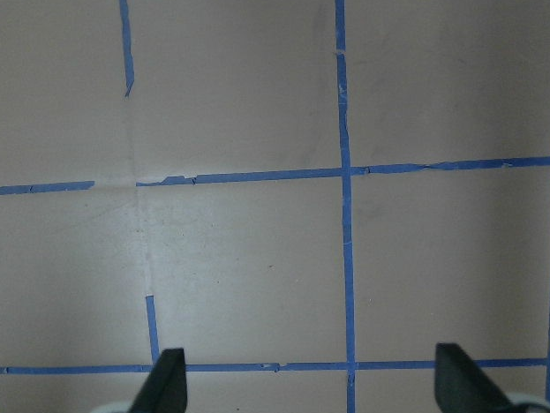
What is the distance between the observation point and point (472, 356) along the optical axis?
0.496 m

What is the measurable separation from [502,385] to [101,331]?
0.506 metres

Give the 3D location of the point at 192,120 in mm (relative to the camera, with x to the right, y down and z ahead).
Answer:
(-97, -101, 483)

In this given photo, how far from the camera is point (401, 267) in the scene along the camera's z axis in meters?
0.488

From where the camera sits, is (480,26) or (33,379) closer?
(480,26)

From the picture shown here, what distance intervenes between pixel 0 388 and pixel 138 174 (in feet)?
1.173

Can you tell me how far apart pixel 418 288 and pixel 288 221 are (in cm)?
17.5

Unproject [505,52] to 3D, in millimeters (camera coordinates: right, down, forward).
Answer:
(252, -169, 446)

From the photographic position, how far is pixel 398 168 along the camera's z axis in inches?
18.60

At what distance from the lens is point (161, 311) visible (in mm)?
519

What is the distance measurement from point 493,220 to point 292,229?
23.1cm

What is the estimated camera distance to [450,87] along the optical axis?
0.456m

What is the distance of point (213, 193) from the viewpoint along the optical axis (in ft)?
1.619

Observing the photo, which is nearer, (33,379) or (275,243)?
(275,243)

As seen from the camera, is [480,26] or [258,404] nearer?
[480,26]

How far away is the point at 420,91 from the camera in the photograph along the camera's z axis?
0.459 meters

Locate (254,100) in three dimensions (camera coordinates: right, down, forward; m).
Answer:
(-0.023, -0.123, 0.475)

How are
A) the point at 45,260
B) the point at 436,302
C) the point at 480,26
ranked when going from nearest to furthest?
the point at 480,26 → the point at 436,302 → the point at 45,260

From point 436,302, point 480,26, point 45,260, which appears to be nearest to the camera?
point 480,26

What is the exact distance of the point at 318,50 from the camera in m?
0.462

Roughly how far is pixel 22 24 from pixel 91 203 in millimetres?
225

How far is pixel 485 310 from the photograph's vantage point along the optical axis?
19.16 inches

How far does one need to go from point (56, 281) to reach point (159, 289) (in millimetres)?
135
